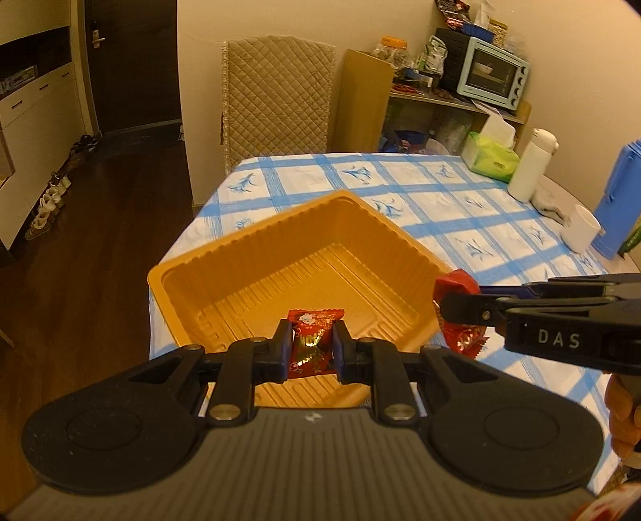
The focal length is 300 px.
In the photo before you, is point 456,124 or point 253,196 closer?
point 253,196

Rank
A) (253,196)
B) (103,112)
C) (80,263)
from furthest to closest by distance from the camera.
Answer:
1. (103,112)
2. (80,263)
3. (253,196)

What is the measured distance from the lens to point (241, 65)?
894 millimetres

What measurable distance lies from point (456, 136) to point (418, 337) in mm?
1366

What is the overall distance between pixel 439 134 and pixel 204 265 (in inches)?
57.87

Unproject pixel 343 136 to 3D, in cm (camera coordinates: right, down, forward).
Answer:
(14.3, -56.1, 134.6)

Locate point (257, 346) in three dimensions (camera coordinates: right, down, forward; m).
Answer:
(-0.019, 0.032, 0.098)

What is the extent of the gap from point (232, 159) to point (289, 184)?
2.393 ft

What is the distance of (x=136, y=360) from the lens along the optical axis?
0.947 meters

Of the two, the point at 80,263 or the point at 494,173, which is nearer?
the point at 494,173

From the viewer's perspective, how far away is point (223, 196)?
46.9 cm

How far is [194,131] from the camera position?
1219mm

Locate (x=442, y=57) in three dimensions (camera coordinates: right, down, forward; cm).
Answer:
(58.3, -88.9, 104.4)

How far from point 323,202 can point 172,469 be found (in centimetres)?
34.9

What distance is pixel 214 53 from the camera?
0.987 meters

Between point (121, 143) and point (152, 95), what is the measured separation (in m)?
0.536

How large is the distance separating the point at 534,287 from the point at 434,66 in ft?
4.419

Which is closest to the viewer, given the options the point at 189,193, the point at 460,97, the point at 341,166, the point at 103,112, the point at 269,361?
the point at 269,361

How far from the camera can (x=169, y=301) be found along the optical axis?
0.806 ft

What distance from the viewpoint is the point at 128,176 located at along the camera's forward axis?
180.6 cm

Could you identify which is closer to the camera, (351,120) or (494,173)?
(494,173)

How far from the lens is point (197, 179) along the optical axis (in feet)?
4.607

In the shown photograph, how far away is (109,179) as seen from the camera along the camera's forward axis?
5.790 feet
